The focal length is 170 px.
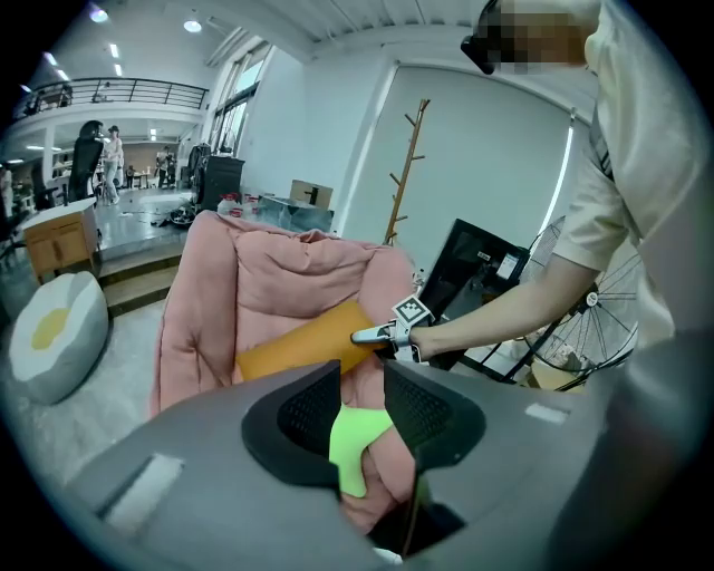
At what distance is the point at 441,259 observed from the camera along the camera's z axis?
74.0 centimetres

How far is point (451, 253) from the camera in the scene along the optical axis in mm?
712

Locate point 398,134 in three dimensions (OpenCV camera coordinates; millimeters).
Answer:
(357, -1334, 1218)

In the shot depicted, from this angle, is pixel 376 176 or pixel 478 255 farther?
pixel 376 176

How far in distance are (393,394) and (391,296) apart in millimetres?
392

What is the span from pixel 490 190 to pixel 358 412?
5.382ft

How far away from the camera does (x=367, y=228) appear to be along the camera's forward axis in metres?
1.615

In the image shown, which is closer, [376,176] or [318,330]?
[318,330]

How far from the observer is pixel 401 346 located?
36.6 cm

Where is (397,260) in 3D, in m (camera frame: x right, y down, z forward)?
(0.119, -0.064, 0.513)

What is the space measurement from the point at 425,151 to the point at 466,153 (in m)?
0.346

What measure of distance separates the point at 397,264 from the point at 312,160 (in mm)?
1632

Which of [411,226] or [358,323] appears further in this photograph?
[411,226]

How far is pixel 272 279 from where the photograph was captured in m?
0.396

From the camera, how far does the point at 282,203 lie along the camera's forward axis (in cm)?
113.3

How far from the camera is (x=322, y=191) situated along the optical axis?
58.46 inches

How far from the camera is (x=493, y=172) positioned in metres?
0.987

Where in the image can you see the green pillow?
(357, 441)
